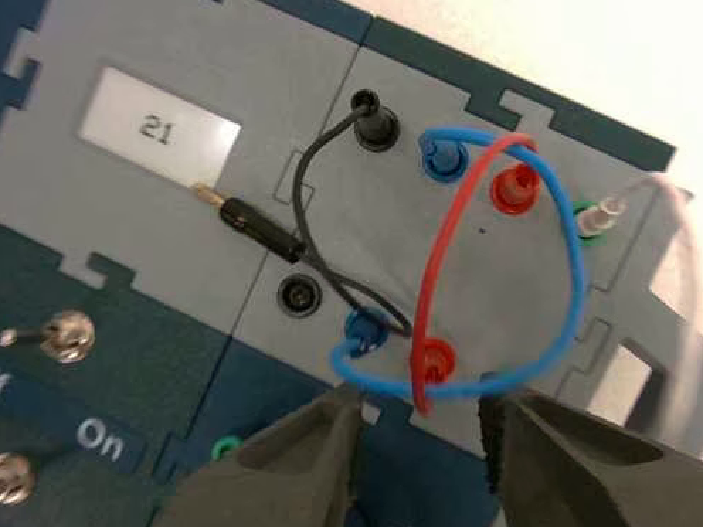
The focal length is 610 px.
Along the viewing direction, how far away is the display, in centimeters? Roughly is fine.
That's 20cm.
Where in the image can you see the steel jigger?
There isn't a steel jigger in this view.
